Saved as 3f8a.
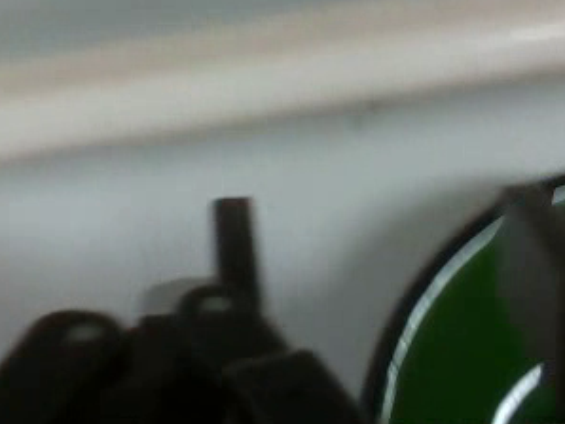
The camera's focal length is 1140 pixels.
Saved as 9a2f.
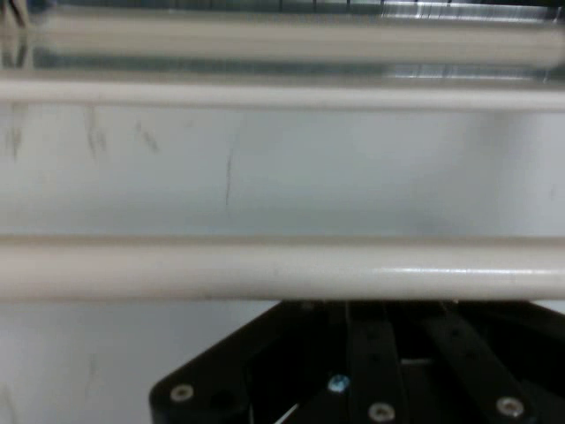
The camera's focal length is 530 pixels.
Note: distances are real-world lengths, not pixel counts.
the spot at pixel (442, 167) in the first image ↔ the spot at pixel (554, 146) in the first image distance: 3.4 centimetres
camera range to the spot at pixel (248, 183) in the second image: 34.4 centimetres
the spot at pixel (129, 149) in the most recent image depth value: 34.5 centimetres
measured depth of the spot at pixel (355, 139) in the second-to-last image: 34.6 centimetres
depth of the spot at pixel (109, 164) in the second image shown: 34.2 centimetres
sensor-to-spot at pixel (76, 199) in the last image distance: 33.7 centimetres
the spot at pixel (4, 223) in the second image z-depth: 33.3 centimetres
